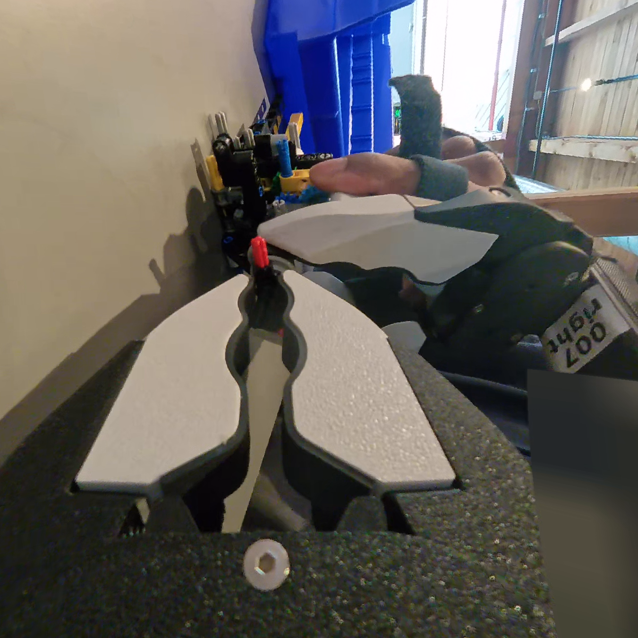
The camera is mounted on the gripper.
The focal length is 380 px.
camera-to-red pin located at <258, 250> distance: 0.129 m
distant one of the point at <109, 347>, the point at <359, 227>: The point at <359, 227>
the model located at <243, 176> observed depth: 0.159 m
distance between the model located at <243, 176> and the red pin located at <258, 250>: 0.050 m
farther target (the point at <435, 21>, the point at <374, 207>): The point at <435, 21>
